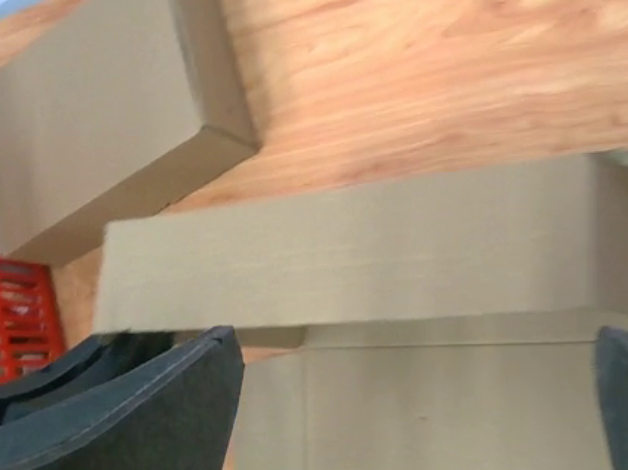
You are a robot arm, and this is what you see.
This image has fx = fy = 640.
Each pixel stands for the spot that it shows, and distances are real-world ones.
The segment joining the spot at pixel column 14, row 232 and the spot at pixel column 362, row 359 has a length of 35.3 cm.
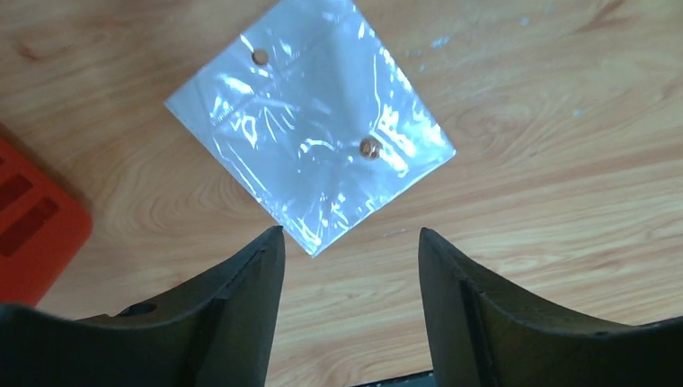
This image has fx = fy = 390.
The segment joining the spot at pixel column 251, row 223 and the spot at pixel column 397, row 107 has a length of 10.1 cm.
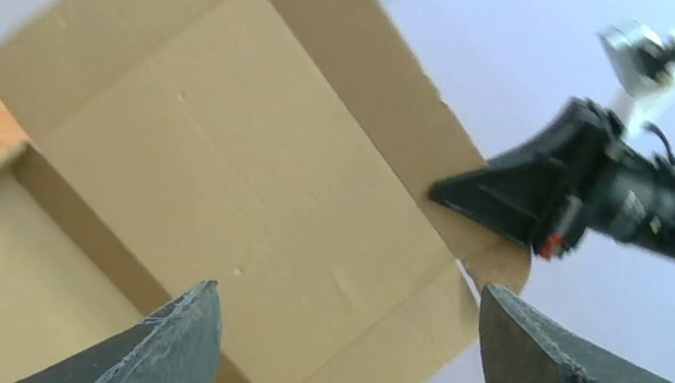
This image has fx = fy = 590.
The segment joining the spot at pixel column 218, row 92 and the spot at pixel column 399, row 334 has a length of 21.6 cm.
